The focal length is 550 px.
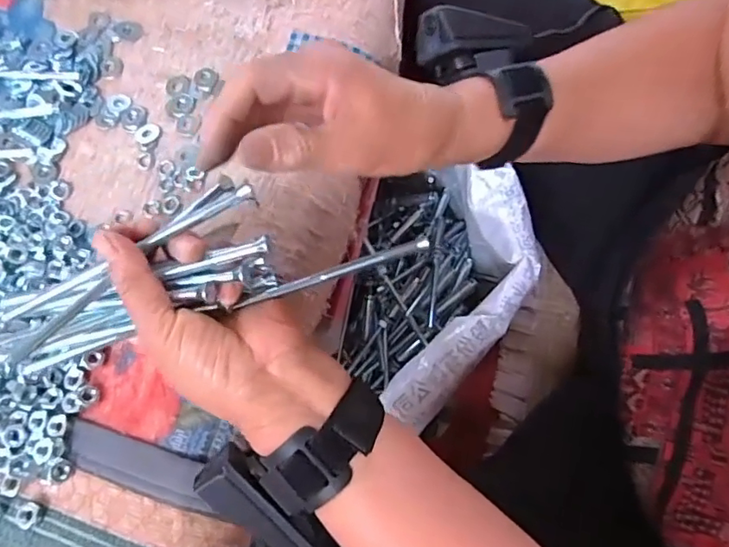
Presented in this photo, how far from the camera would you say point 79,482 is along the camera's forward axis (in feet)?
1.059

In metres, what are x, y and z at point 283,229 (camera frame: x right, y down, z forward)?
(-0.056, -0.030, 0.373)

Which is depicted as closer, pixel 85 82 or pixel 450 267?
pixel 85 82

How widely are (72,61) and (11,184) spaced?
11.1cm

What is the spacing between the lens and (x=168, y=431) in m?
0.332

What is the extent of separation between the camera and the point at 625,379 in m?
0.355

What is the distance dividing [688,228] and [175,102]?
0.358m

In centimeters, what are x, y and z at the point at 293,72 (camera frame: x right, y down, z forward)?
(-3.5, -9.8, 26.6)

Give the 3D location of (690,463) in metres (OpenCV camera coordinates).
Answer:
(0.168, 0.098, 0.293)

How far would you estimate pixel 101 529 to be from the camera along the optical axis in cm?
31.1

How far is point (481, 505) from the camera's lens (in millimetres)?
294

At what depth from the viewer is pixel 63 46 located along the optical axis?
0.430 m

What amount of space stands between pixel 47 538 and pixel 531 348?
427 millimetres

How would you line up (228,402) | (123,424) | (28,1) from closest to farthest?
(228,402) < (123,424) < (28,1)

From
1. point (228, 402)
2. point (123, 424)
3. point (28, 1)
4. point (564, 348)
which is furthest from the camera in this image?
point (564, 348)

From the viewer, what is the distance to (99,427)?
336mm

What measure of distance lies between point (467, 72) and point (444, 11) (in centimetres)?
3.7

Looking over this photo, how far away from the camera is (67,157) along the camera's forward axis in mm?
405

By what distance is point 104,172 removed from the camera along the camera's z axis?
401mm

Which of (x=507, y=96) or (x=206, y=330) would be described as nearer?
(x=206, y=330)

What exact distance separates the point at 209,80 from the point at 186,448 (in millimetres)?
272

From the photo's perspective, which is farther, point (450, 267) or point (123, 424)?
point (450, 267)

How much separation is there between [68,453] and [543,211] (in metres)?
0.450
